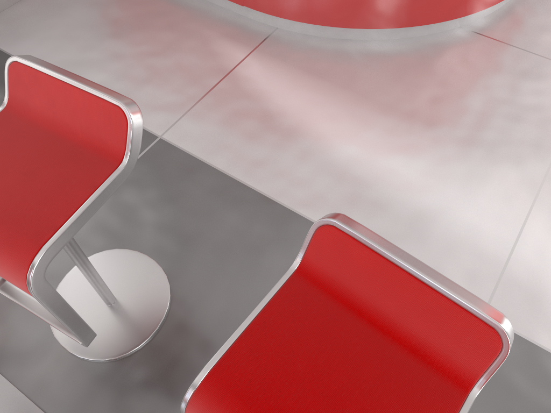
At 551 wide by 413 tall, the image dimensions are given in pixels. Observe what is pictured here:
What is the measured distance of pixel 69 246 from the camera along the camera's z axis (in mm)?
1333

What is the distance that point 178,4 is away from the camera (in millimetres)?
2701

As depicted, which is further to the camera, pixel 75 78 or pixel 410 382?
pixel 75 78

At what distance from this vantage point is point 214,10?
2669 mm

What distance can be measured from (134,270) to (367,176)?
1.01 meters

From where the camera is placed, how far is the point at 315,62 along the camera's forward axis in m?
2.42

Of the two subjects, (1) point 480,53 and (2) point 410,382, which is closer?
(2) point 410,382

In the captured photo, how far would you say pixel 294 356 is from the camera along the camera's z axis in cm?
85

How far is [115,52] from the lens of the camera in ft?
8.09

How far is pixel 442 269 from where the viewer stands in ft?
5.80

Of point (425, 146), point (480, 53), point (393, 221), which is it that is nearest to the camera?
point (393, 221)

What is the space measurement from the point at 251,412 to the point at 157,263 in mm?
1057

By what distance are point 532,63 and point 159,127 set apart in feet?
6.16

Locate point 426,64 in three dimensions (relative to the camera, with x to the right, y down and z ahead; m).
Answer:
(0.76, -0.72, 2.41)

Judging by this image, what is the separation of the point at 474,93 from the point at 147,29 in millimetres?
1722

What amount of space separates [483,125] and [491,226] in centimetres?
55

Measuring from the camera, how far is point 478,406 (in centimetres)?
150

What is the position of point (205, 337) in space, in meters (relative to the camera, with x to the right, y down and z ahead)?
(-0.24, 0.45, 1.63)

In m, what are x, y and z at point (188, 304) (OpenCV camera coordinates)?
(-0.31, 0.35, 1.70)

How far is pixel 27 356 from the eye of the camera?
159 centimetres

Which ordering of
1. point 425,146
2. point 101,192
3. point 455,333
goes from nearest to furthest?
1. point 455,333
2. point 101,192
3. point 425,146

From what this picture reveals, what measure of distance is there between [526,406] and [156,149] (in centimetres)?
169

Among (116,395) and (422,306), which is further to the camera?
(116,395)
